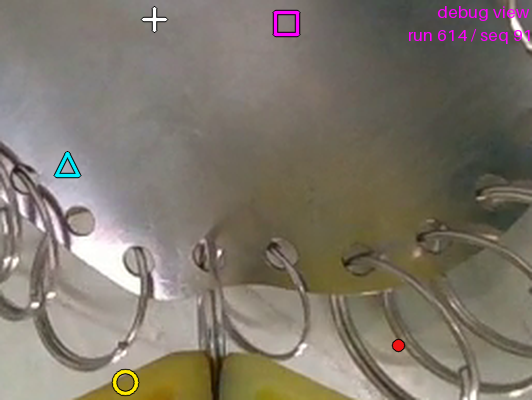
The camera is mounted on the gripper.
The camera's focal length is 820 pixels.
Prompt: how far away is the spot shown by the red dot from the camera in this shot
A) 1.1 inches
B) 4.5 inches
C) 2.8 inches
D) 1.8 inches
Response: B) 4.5 inches

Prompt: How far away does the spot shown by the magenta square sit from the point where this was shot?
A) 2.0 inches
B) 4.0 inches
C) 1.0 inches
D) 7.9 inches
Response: B) 4.0 inches

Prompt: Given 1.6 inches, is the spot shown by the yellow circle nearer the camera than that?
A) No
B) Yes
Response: A) No

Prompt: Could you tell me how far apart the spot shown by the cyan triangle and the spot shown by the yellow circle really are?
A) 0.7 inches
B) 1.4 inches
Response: B) 1.4 inches

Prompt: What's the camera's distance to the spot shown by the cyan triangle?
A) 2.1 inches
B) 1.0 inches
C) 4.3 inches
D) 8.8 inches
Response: C) 4.3 inches

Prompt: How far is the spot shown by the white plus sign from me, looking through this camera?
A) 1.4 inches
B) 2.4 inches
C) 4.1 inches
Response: C) 4.1 inches

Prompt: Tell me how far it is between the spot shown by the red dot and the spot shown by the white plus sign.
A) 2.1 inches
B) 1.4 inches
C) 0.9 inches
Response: A) 2.1 inches

